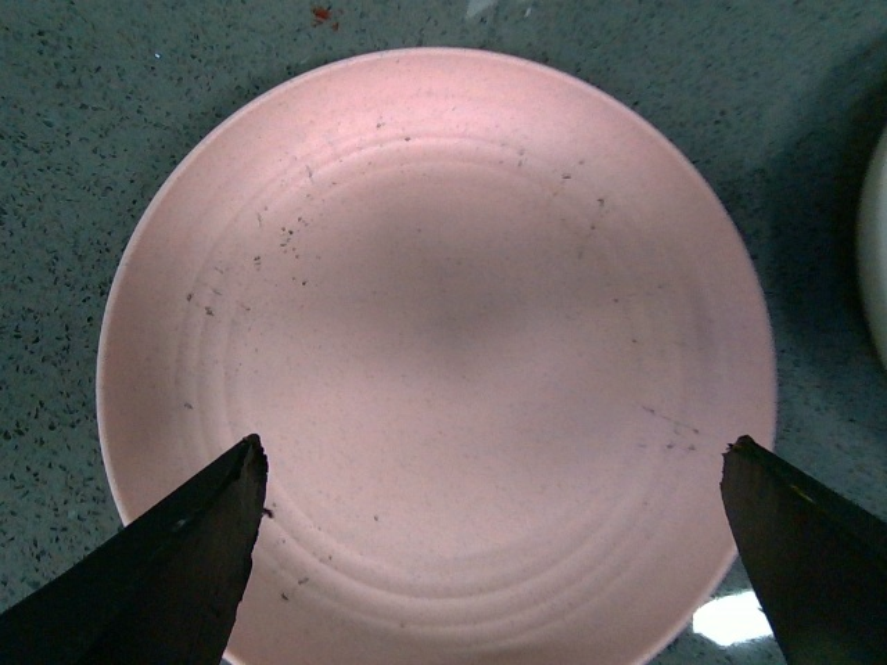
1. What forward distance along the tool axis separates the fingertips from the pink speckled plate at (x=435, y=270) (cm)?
~12.1 centimetres
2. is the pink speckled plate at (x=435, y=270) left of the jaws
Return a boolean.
true
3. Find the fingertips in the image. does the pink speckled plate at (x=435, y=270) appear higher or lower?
higher
